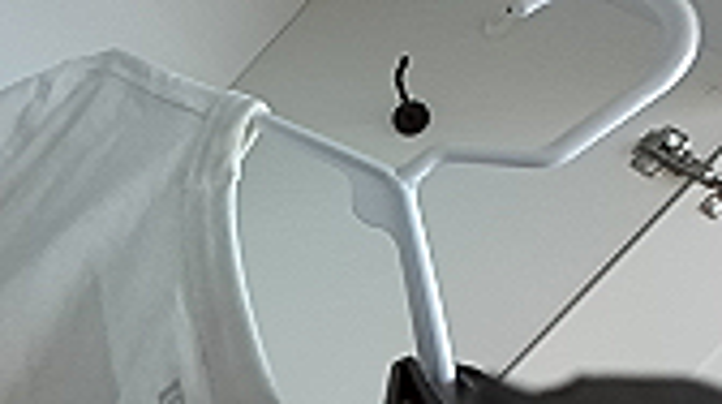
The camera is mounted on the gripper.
The metal hinge seen at column 676, row 156 has a depth from the camera of 0.312 meters.
The straight-line distance between the point at column 642, row 315 and the metal hinge seen at column 676, row 156 is 0.134 meters.
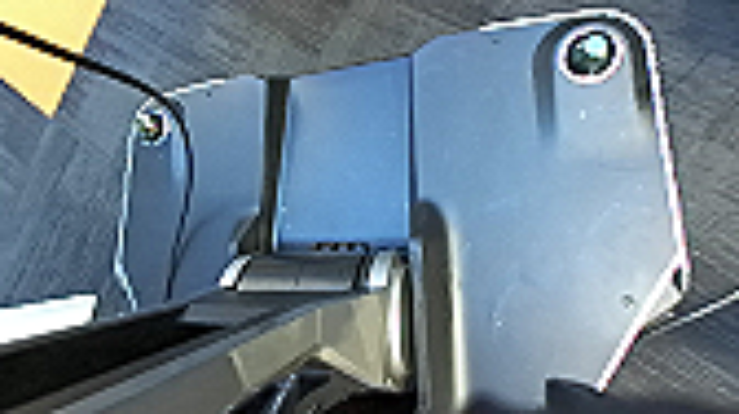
The point at column 41, row 279 has a depth from the camera of 1.051 meters.
The straight-line distance between the point at column 723, row 363 and the floor seen at column 68, row 143 is 1.432 meters.
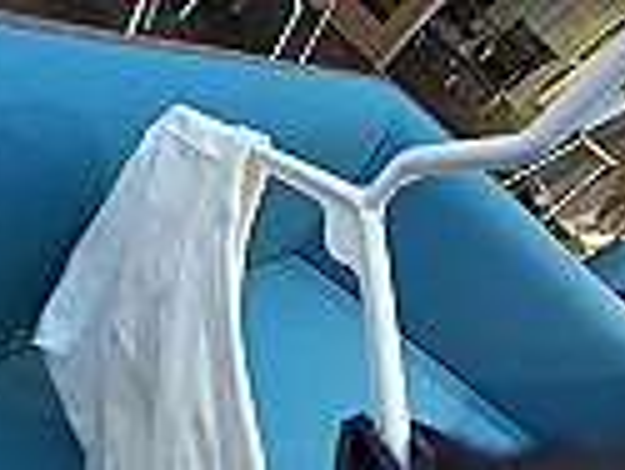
The point at column 87, row 212 has a depth from the camera of 0.389 meters.
The straight-line distance between the point at column 87, row 212 and the point at column 42, row 217 is 0.040 meters.
